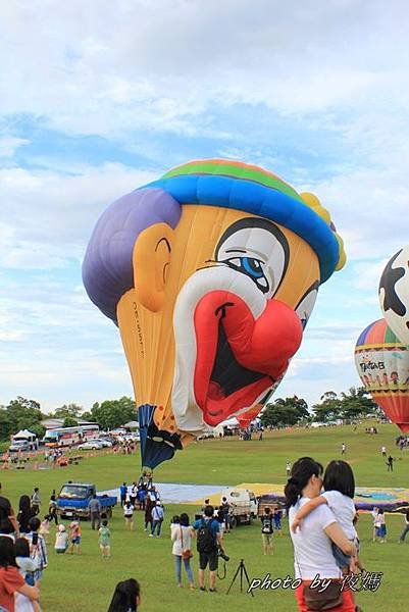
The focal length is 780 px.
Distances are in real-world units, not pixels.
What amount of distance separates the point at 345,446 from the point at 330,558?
4140 centimetres

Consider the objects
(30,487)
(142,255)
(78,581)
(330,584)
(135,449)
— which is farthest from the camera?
(135,449)

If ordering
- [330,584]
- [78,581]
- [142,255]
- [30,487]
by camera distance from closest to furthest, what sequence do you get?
[330,584] < [78,581] < [142,255] < [30,487]

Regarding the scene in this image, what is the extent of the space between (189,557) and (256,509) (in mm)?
8401

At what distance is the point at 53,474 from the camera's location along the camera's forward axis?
3080 cm

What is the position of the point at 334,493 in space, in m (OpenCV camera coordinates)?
(0.72, 1.04, 4.31)

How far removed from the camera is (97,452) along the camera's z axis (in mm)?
45625

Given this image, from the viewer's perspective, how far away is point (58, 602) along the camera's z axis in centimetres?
910

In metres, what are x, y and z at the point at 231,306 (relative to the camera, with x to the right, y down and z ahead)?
(0.62, 0.01, 18.23)

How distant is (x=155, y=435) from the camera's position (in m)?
18.9

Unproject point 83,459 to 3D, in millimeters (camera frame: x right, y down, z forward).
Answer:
(-6147, 7774, 39375)

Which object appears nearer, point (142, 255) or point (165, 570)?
point (165, 570)

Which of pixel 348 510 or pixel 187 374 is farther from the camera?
pixel 187 374

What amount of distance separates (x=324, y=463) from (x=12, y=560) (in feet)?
98.9

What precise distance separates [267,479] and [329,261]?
959 cm

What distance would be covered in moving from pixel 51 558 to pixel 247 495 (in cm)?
683

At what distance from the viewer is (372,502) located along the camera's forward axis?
20781mm

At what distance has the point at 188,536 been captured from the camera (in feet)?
33.8

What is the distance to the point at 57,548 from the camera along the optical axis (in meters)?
13.1

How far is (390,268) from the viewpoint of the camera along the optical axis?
31.2m

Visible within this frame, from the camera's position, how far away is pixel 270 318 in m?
18.6

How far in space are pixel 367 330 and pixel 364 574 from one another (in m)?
36.4

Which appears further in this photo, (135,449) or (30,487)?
(135,449)
